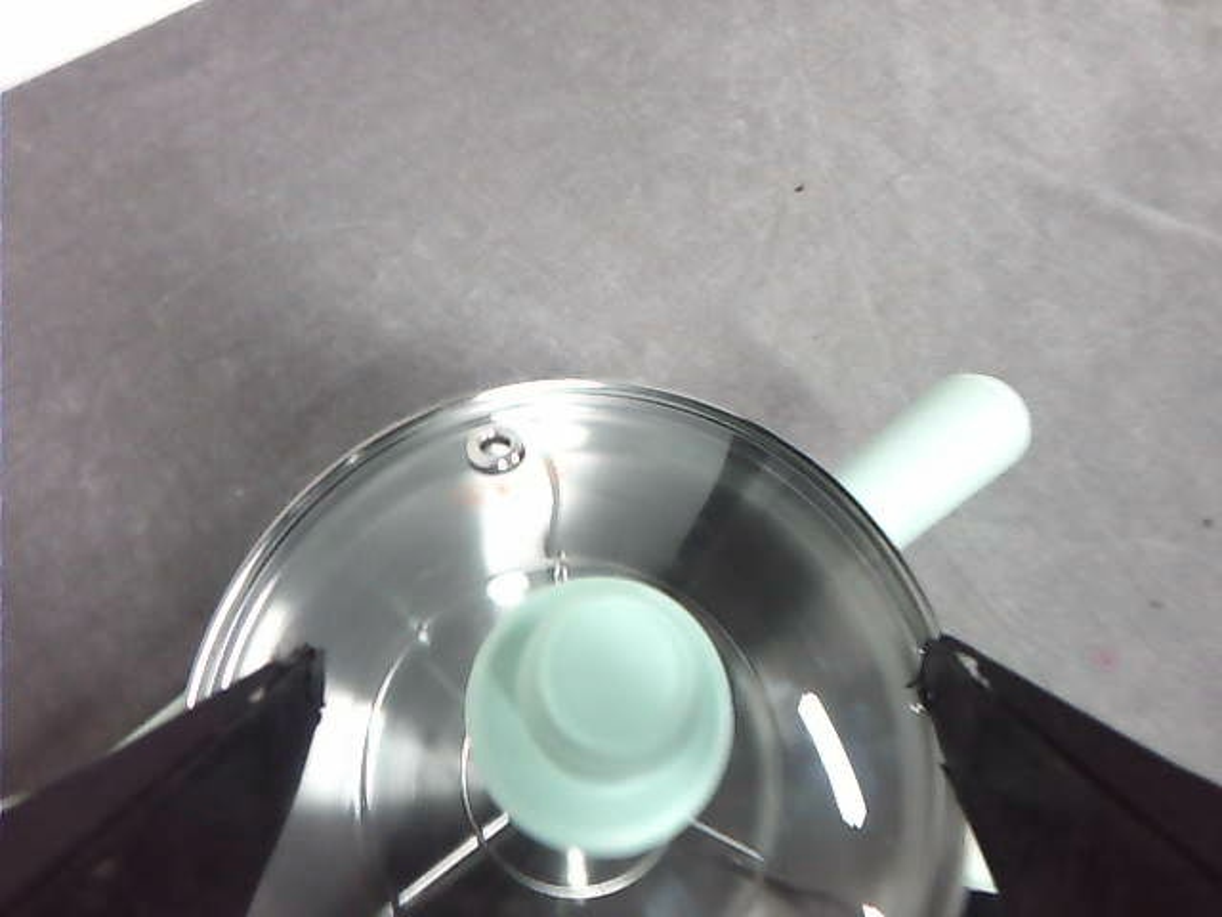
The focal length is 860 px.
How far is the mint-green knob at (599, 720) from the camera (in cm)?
15.0
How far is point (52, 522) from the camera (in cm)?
32.8
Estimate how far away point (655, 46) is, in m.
0.482
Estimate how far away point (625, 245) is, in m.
0.418
